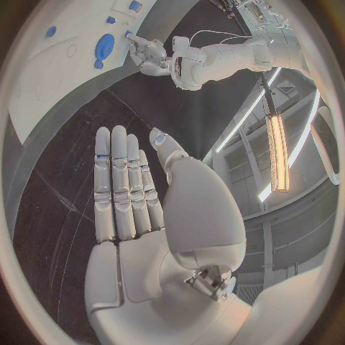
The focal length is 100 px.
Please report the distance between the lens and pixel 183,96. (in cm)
Depth: 89.0 centimetres.
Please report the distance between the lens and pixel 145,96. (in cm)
Depth: 84.4 centimetres.
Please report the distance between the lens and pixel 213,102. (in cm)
Depth: 95.1 centimetres.
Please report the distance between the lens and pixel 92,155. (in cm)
Depth: 59.8 centimetres.
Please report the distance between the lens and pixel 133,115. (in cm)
Depth: 90.1 centimetres.
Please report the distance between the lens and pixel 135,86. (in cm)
Depth: 77.2 centimetres.
